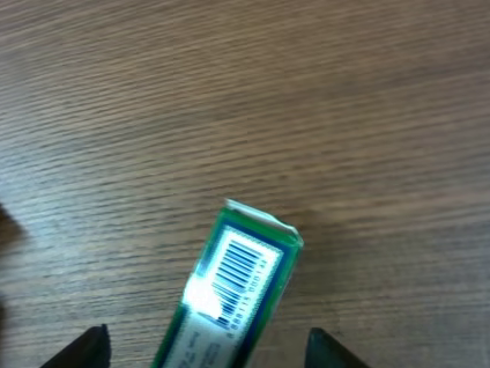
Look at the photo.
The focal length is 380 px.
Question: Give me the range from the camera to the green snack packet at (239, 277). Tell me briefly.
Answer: Maybe 4.1 in.

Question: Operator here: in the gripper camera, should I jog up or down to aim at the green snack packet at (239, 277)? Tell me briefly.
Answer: Move the hand up.

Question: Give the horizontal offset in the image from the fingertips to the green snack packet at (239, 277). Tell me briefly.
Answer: From here, 0.4 in right.

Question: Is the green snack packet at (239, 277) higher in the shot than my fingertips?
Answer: Yes.

